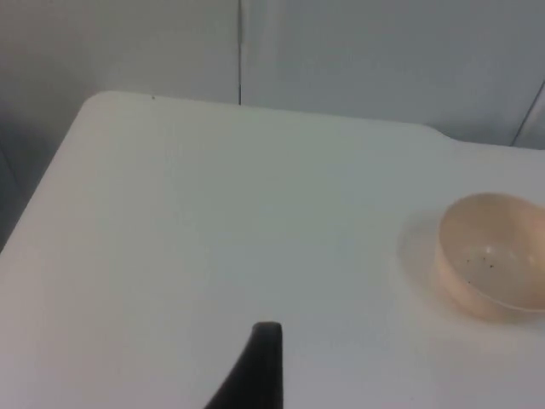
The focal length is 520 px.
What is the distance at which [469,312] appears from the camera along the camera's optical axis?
54.7 cm

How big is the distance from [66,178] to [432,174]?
45.8 cm

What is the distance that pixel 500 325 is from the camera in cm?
53.8

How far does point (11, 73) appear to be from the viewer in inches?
29.34

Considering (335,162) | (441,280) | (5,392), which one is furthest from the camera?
(335,162)

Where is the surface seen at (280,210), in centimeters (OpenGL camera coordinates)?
(0.6, 0.4, -62.4)

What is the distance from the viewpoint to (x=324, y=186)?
25.82 inches

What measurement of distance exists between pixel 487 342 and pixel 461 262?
0.312 feet

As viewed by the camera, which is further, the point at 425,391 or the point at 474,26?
the point at 474,26

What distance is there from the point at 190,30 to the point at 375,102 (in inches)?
10.48

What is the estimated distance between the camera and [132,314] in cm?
52.0

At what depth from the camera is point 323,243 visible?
595mm

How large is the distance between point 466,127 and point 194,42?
395 mm

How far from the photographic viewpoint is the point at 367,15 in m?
0.635

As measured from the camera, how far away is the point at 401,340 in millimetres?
521

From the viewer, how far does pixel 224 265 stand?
1.859ft

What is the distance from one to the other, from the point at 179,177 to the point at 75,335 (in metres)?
0.230

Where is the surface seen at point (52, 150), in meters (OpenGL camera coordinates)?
(-0.362, 0.103, -0.853)

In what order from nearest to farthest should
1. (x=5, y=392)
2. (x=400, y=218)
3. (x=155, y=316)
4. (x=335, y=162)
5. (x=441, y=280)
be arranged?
(x=5, y=392) < (x=155, y=316) < (x=441, y=280) < (x=400, y=218) < (x=335, y=162)

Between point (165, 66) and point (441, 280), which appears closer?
point (441, 280)

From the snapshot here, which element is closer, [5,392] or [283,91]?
[5,392]

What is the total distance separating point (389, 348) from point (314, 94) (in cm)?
37.1

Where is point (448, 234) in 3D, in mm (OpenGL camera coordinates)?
(187, -23, -568)
